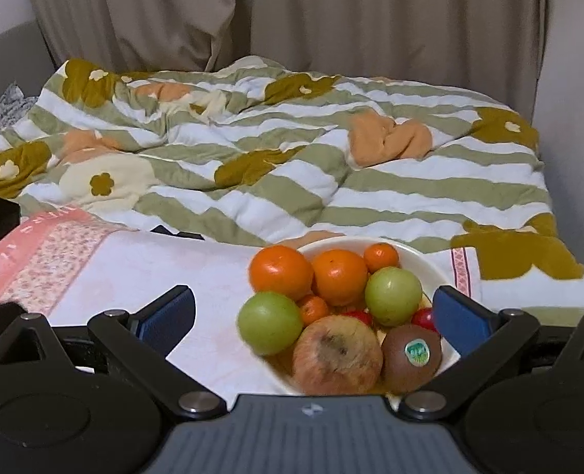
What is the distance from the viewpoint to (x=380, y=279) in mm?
354

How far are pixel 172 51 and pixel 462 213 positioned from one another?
1251mm

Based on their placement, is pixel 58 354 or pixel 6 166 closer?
pixel 58 354

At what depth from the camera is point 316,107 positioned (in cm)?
109.8

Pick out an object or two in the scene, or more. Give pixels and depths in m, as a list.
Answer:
- white bowl (420, 266): 0.386 m
- striped floral quilt (285, 160): 0.889 m
- worn brownish apple (337, 355): 0.285 m
- pink-and-white cloth (161, 264): 0.458 m
- sticker (412, 353): 0.297 m

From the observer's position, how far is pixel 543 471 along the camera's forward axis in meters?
0.038

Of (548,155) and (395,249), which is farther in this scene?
(548,155)

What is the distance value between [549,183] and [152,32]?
1543mm

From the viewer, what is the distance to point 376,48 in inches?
50.49

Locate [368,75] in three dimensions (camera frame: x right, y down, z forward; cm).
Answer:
(29.1, -61.4, 137.2)

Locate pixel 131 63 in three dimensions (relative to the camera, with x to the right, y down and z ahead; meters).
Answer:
(-0.693, -0.720, 1.429)

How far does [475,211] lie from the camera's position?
726mm

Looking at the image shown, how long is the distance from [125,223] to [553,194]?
1.175m

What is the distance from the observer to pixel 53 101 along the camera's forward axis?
1.106 m

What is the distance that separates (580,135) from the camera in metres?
0.792

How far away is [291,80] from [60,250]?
0.981 meters

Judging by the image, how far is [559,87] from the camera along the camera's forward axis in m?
0.894

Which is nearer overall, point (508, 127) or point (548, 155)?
point (508, 127)
